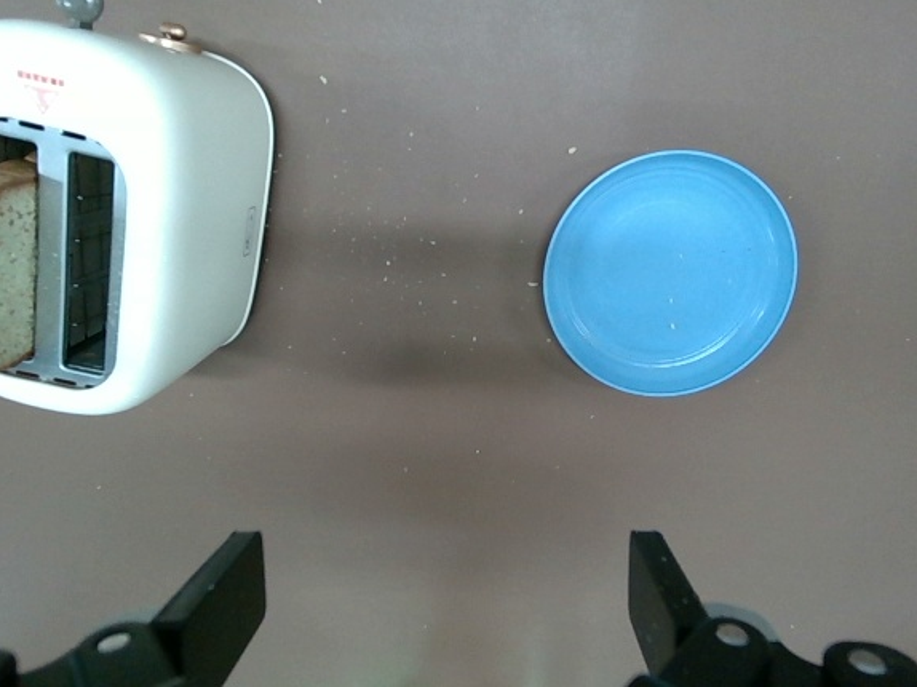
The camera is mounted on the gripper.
Would light from a torch held at the white toaster at (147, 128) have to travel left or right across the picture to reach the speckled top bread slice at (5, 190)?
(1) right (2) left
(2)

With the camera turned upside down around its lens axis, which side of the white toaster at (147, 128) would the speckled top bread slice at (5, 190) be on, right or left?
(1) left (2) right
(2)

